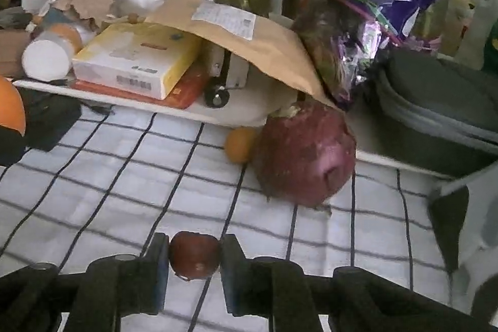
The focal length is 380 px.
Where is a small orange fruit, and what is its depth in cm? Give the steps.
Position in the image: (240, 144)
Opposite edges: (233, 163), (245, 126)
Apparent size = sqrt((245 - 233)^2 + (163 - 126)^2) = 39 px
Physical size: about 3.2 cm
Distance from the camera = focal length * physical size / apparent size = 380 * 3.2 / 39 = 31.2 cm
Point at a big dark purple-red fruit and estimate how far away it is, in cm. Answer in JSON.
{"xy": [304, 153], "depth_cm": 24.8}
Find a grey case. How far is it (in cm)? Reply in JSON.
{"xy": [454, 107], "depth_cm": 26.0}
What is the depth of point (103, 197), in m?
0.283
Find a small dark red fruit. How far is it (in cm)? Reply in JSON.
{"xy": [194, 255], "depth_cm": 12.4}
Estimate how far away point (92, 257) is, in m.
0.242
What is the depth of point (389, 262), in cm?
23.9
